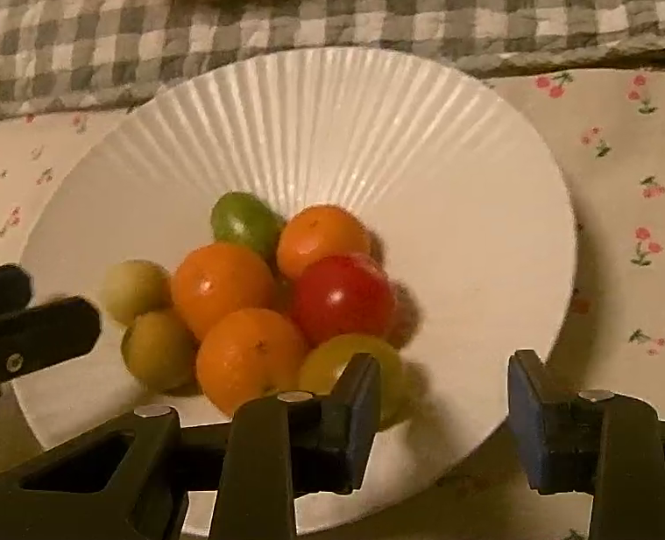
- The spot at <632, 210>: more than 100 millimetres from the lens or not?
- Yes
- Is the spot at <619, 73> nearer the camera than the spot at <376, 498> is?
- No
- Is it the spot at <145, 250> or the spot at <46, 172> that's closer to the camera?
- The spot at <145, 250>
